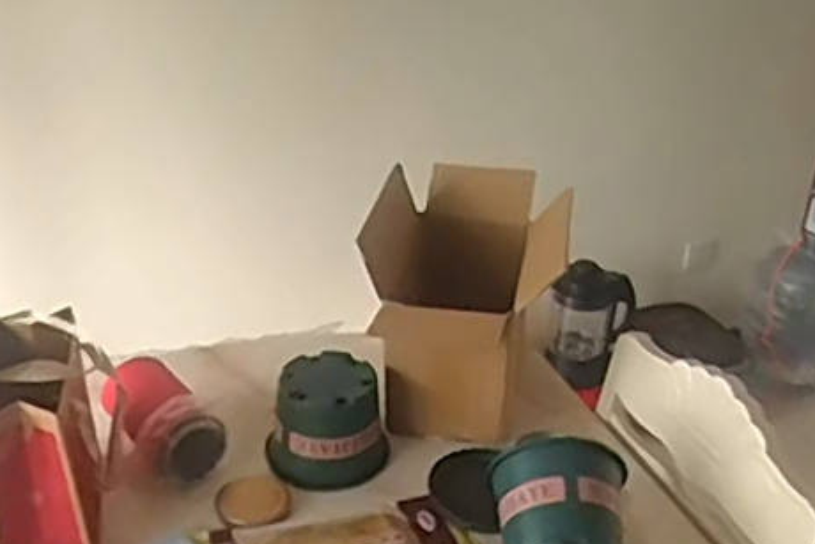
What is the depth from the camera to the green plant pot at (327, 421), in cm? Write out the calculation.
Edges: (327, 350), (327, 491)
Physical span across the line of sight ≈ 16.5 cm
Span in pixels = 491 - 350 = 141 px
Focal length ≈ 1010 px
Distance from the camera = focal length · physical span / span in pixels = 1010 · 16.5 / 141 = 118.2 cm
